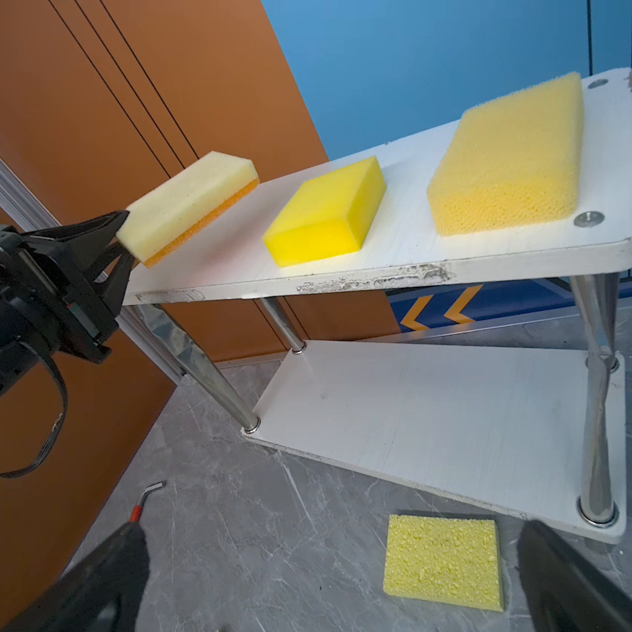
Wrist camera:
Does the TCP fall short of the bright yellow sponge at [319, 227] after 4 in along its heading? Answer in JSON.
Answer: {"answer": true}
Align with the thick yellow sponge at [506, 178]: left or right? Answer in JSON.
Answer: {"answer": "right"}
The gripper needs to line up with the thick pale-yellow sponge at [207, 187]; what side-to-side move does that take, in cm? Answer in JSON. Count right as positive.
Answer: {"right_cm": -10.9}
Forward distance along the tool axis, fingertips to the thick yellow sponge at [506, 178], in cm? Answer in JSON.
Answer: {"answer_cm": 13.5}
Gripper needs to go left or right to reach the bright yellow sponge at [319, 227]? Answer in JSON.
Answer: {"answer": "left"}
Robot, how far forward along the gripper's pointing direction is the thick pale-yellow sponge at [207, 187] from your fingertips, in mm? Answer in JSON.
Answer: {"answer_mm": 273}
